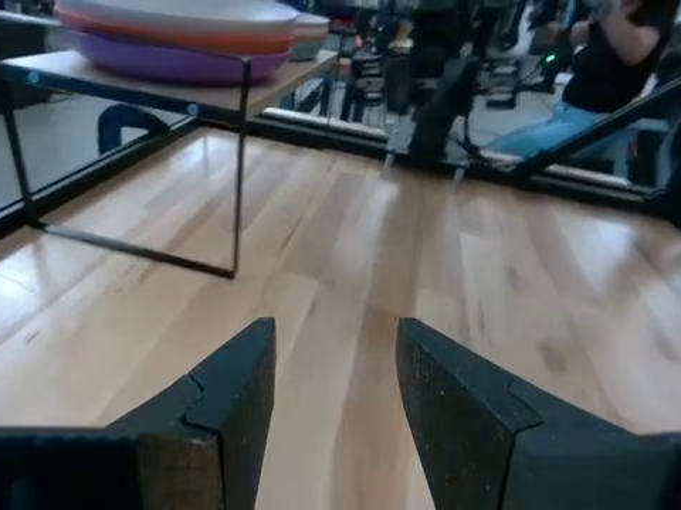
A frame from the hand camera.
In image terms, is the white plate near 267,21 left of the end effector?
Yes

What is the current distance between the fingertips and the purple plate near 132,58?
30.2 cm

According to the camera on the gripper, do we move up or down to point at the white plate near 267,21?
Up

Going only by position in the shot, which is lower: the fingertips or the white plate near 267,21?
The fingertips

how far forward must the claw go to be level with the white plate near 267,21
29.0 cm

